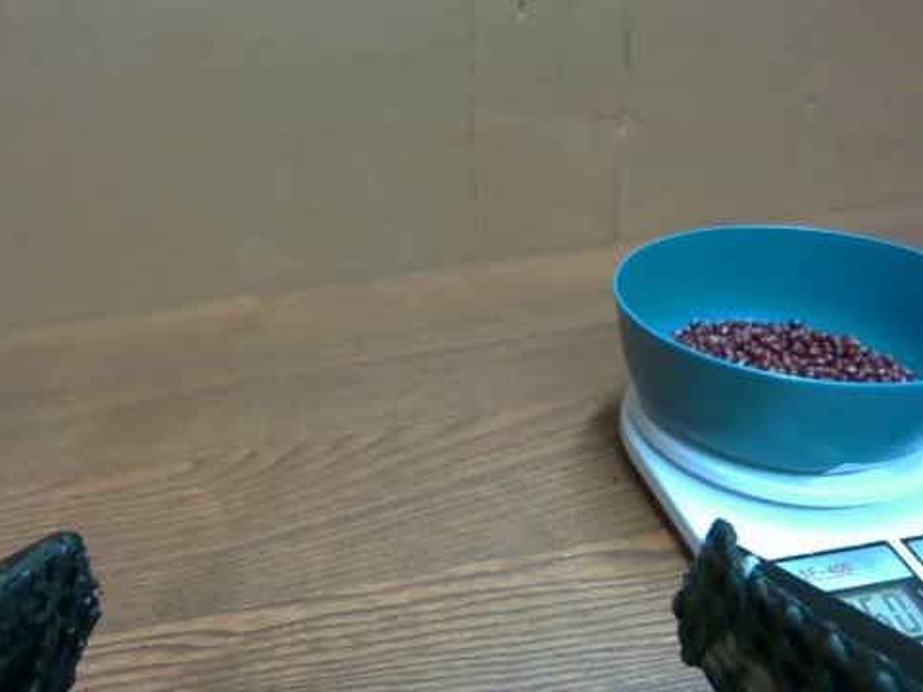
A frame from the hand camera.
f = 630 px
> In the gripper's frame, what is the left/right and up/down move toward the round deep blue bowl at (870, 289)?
25.9 cm to the right, 4.9 cm down
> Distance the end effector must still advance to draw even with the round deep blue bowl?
Approximately 25.0 cm
